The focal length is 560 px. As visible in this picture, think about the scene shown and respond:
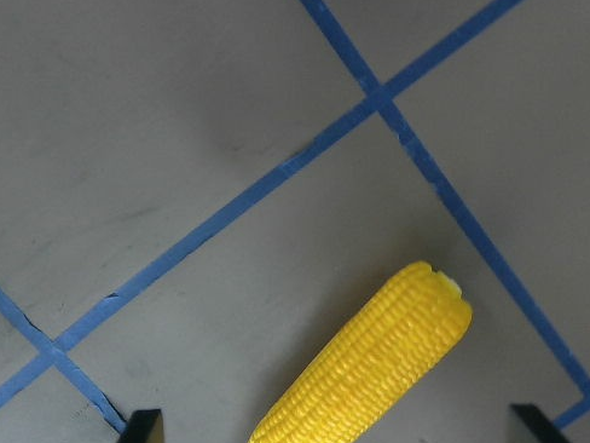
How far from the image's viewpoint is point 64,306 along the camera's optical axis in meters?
0.322

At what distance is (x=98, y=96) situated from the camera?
0.298 m

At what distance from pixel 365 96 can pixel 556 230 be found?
0.139 m

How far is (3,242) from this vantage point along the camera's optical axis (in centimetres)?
31.2

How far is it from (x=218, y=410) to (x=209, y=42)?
8.53 inches

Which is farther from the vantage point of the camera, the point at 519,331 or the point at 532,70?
the point at 519,331

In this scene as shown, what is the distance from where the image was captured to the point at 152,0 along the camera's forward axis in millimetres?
289

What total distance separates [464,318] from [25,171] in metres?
0.249

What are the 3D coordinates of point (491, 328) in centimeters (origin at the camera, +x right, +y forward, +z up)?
(12.0, 34.3, -6.5)

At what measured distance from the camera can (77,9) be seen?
0.287 meters

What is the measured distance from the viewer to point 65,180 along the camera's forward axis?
12.07 inches

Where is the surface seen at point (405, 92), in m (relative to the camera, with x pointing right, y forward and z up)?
(0.061, 0.308, 0.071)

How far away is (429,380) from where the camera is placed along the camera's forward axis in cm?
34.9

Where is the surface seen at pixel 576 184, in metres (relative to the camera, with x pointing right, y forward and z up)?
(0.163, 0.326, 0.021)

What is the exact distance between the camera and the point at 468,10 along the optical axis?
0.300m

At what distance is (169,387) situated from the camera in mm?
338

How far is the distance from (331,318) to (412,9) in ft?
0.592

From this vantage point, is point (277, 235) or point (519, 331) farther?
point (519, 331)

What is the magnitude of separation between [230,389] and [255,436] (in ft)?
0.104

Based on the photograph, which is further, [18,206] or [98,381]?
[98,381]

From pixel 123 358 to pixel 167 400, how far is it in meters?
0.037
